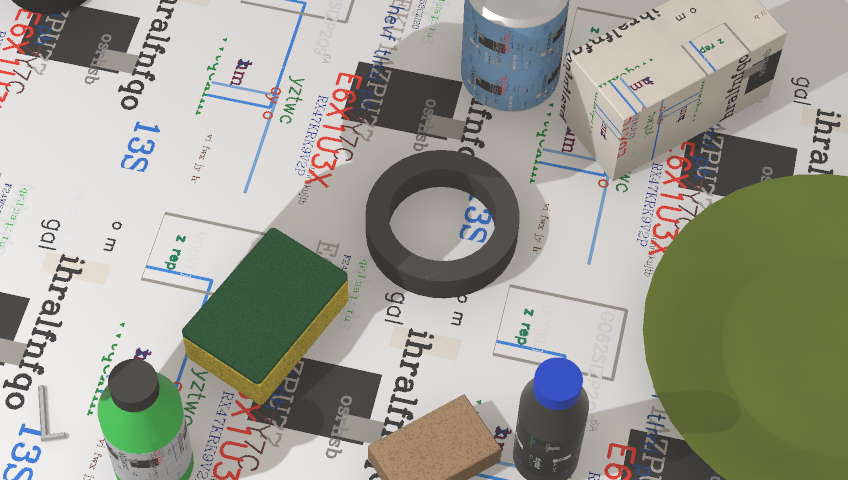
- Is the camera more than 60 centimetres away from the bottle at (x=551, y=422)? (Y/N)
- Y
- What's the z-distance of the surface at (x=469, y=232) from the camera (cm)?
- About 135 centimetres
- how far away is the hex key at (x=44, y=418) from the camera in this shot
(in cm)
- About 127 centimetres
